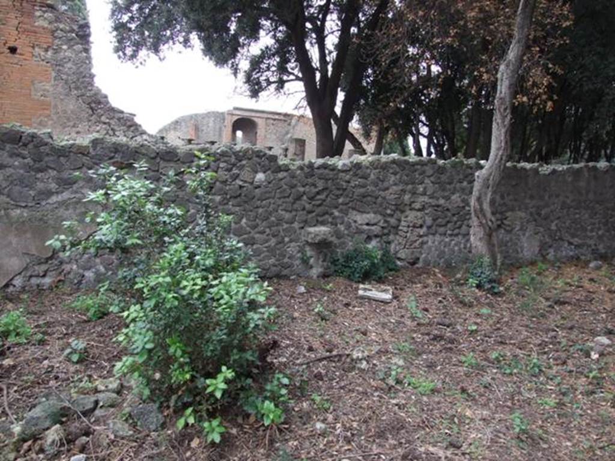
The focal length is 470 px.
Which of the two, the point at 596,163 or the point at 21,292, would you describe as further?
the point at 596,163

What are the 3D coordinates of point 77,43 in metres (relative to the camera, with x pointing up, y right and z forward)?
(3.20, -3.92, 8.09)

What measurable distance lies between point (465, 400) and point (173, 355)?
7.22 ft

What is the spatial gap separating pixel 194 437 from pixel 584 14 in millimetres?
10665

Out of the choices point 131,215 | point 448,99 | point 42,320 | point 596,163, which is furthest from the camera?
point 448,99

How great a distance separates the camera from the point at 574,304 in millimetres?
5844

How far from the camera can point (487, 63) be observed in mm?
8867

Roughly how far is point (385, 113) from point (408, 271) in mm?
6555

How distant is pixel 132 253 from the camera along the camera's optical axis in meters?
3.39

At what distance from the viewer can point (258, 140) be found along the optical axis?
899 inches

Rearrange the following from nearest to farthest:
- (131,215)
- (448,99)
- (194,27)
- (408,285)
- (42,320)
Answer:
(131,215), (42,320), (408,285), (194,27), (448,99)

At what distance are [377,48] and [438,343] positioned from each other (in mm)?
7243

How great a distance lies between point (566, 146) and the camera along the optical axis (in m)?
14.5

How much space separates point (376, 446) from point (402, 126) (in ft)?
40.8

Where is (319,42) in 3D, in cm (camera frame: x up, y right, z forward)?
(489, 32, 1231)

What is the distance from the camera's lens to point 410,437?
310 centimetres

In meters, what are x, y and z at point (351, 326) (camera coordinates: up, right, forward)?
(-0.96, 0.43, 4.73)

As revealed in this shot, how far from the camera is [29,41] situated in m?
7.82

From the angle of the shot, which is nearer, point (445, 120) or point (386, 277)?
point (386, 277)

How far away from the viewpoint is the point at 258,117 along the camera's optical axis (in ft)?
73.9

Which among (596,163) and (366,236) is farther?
(596,163)

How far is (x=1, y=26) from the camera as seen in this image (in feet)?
25.2

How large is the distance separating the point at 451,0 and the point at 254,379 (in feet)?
25.3
